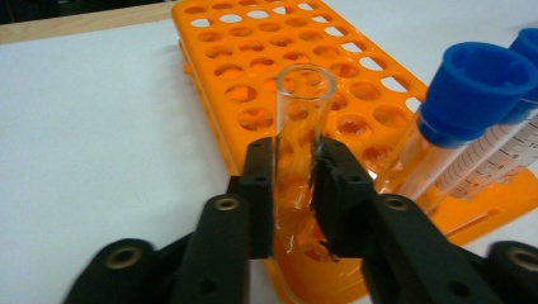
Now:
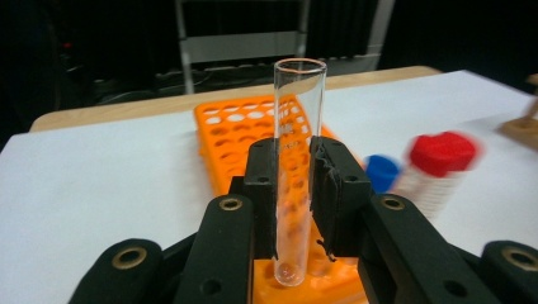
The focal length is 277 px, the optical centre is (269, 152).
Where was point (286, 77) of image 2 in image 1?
moved
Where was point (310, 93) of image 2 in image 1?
moved
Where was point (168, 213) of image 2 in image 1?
[150, 151]
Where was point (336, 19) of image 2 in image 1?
out of view
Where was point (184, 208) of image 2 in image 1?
[172, 143]
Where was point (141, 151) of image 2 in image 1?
[109, 72]
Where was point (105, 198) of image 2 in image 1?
[65, 134]
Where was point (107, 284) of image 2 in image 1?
on the gripper
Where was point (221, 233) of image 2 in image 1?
on the gripper
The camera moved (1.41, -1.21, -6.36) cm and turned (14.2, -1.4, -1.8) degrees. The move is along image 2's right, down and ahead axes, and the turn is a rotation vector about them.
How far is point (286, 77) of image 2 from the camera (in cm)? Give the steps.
In image 1: it moved, so can't triangulate
Depth ≈ 7.2 cm
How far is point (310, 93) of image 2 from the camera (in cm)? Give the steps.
In image 1: it moved, so can't triangulate
Depth ≈ 7.2 cm
